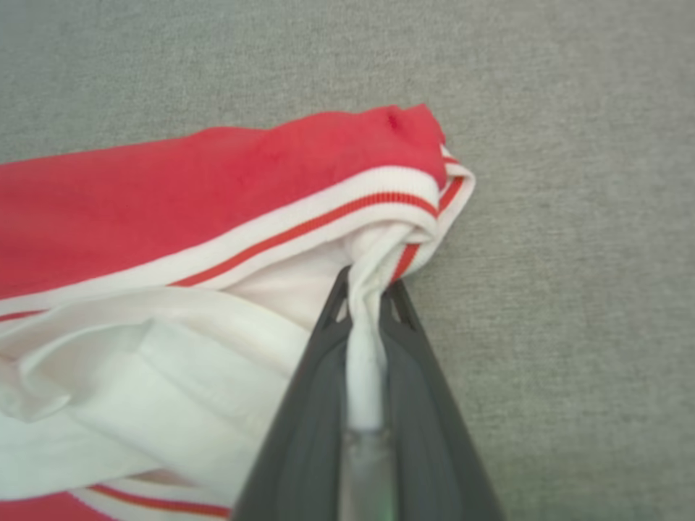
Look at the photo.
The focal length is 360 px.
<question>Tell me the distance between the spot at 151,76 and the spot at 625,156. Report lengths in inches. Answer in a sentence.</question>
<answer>A string stretched from the spot at 151,76 to the spot at 625,156 would measure 7.4 inches.</answer>
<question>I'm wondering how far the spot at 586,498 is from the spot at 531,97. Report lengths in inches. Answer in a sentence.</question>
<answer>The segment joining the spot at 531,97 and the spot at 586,498 has a length of 5.1 inches.</answer>
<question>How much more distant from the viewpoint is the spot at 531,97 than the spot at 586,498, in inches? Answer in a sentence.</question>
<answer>Taking the spot at 586,498 as the reference, the spot at 531,97 is farther away by 1.2 inches.</answer>
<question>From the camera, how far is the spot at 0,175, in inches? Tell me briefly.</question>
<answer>The depth of the spot at 0,175 is 5.9 inches.</answer>
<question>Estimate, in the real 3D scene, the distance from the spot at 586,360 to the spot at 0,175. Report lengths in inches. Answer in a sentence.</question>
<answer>The segment joining the spot at 586,360 and the spot at 0,175 has a length of 9.1 inches.</answer>
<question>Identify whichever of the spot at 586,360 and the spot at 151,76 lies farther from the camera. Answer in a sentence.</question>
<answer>Of the spot at 586,360 and the spot at 151,76, the more remote from the camera is the spot at 151,76.</answer>
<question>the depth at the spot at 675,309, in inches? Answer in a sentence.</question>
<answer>The spot at 675,309 lies at roughly 3.9 inches from the camera.</answer>
